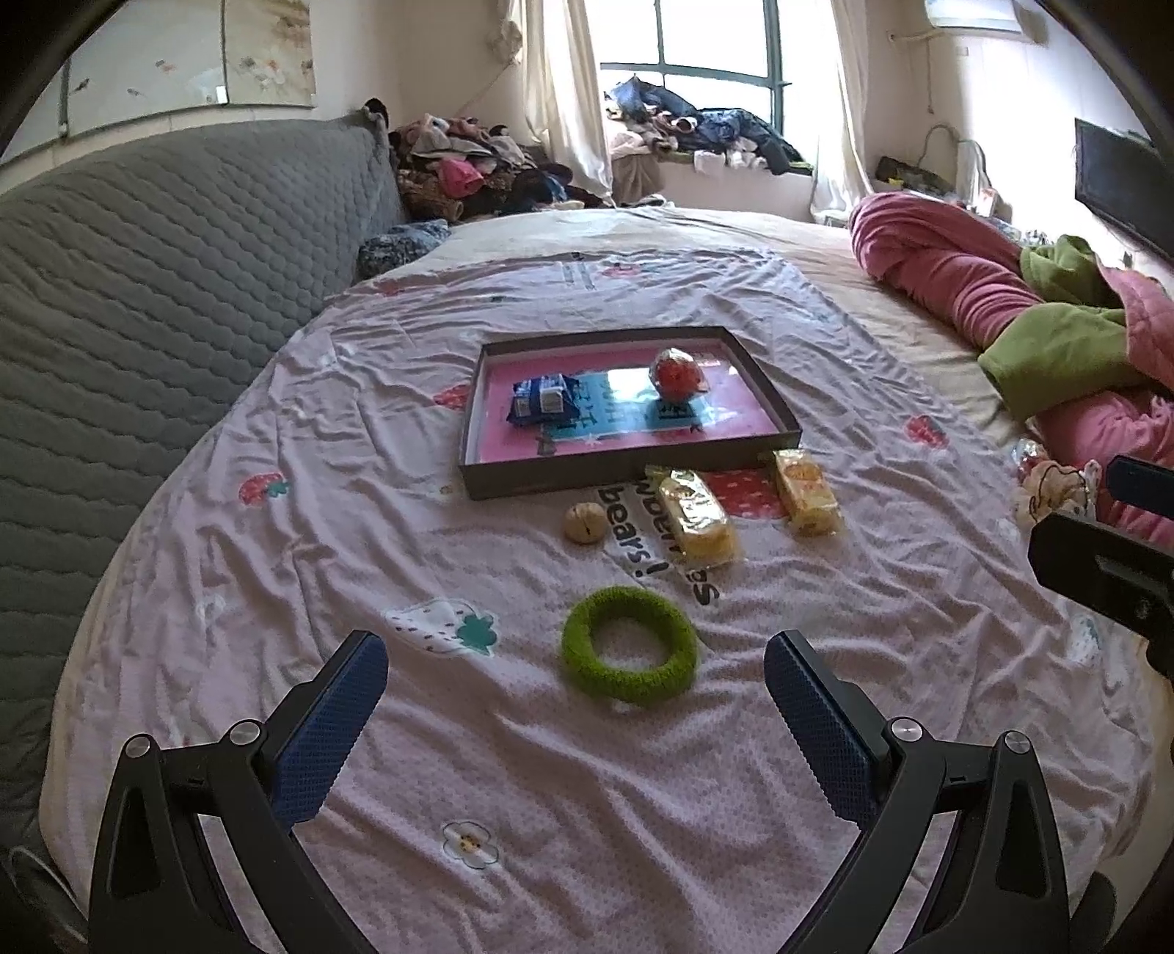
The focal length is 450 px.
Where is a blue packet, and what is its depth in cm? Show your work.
Pixel: (544, 398)
Edge pixels: (512, 401), (573, 398)
Span in pixels = sqrt((573 - 512)^2 + (401 - 398)^2) = 61 px
Real span ≈ 6.1 cm
Depth = focal length * real span / span in pixels = 450 * 6.1 / 61 = 45.0 cm
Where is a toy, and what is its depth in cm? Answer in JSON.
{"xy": [674, 372], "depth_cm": 41.5}
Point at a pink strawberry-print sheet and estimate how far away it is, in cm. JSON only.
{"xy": [499, 809], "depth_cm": 19.6}
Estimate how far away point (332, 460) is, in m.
0.426
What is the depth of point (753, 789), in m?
0.189
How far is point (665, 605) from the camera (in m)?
0.263
